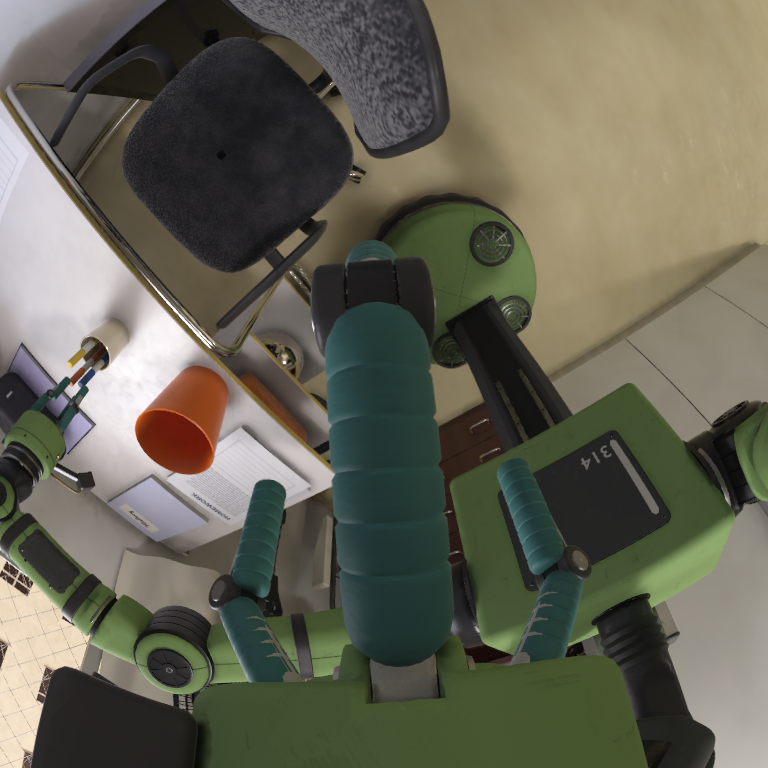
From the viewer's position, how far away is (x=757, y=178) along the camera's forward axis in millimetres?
977

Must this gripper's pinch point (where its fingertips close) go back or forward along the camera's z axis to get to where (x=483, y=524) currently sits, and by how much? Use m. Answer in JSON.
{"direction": "forward", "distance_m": 0.260}

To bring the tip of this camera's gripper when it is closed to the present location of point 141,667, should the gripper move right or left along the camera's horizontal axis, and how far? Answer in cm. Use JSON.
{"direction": "left", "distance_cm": 25.5}

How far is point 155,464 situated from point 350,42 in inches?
35.48

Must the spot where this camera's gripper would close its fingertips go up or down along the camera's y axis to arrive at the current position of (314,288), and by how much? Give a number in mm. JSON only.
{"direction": "up", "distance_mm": 27}

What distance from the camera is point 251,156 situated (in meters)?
0.63

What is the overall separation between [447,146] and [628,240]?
82.0cm

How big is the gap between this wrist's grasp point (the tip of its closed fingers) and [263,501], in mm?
56

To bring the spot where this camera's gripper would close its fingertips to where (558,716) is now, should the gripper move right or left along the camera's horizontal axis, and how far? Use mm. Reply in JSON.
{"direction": "right", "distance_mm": 19}

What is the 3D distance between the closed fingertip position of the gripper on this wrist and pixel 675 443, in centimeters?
35.0

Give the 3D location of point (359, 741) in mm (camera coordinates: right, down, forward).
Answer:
(-3, 37, 26)

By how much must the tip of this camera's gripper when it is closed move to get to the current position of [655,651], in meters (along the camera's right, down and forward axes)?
(0.246, 0.228, 0.085)

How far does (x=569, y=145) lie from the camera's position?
102.6 centimetres

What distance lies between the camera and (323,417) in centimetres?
92.0

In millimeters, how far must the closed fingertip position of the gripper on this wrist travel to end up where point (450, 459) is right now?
1409

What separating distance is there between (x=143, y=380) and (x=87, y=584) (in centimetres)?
44.7

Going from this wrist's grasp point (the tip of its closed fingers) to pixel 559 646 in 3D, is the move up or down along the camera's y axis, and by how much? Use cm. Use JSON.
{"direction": "down", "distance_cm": 5.4}

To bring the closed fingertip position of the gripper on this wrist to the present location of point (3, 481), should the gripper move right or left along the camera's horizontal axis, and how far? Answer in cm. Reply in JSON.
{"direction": "left", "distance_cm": 44.4}

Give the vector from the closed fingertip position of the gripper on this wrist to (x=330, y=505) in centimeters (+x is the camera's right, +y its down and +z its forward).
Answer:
(-29.0, 64.1, 181.7)

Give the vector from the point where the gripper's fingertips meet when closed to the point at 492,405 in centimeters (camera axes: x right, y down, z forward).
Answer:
(23.6, 3.2, 66.6)
